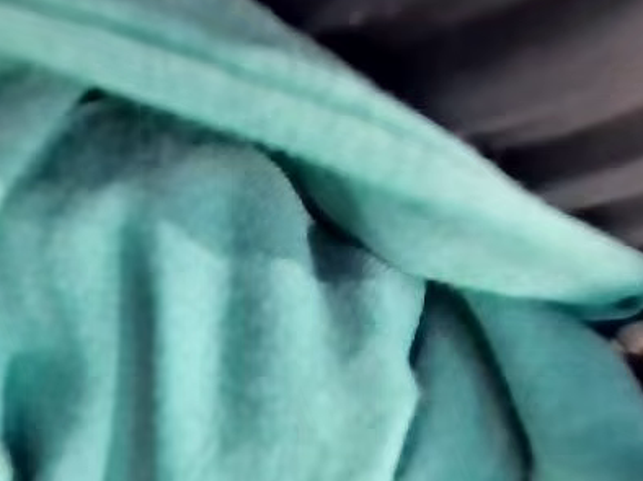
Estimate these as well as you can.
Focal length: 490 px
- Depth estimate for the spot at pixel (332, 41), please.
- 61 mm.
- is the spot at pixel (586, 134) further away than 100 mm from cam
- No.
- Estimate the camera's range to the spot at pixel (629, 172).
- 66 mm.
